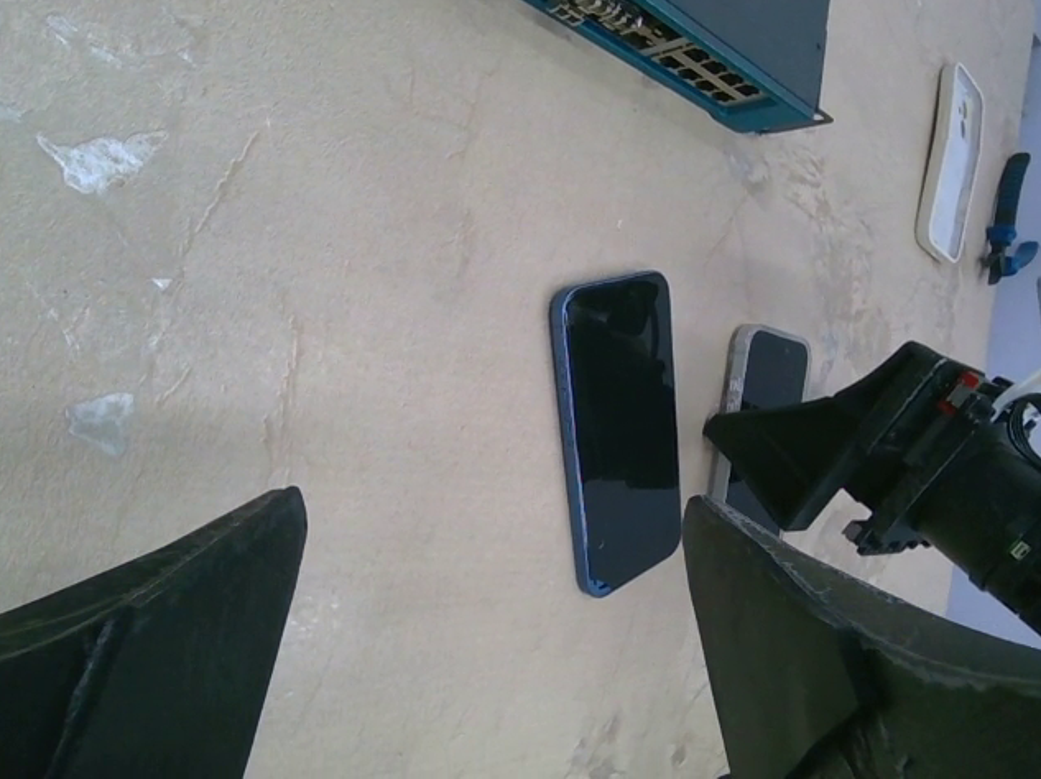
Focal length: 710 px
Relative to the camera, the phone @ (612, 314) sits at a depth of 12.4 inches.
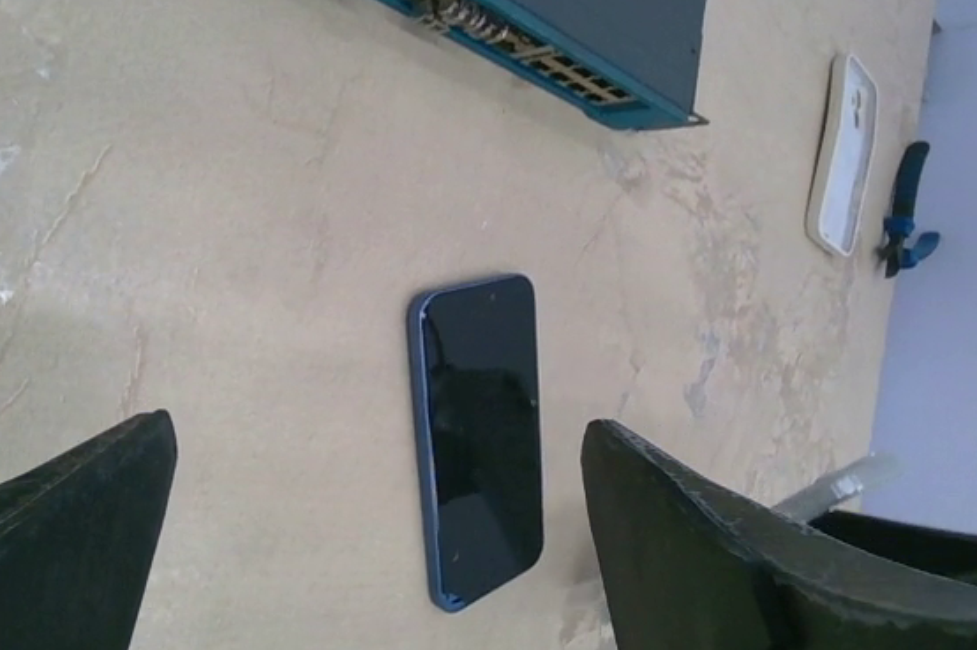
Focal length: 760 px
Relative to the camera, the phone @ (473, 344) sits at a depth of 13.0 inches.
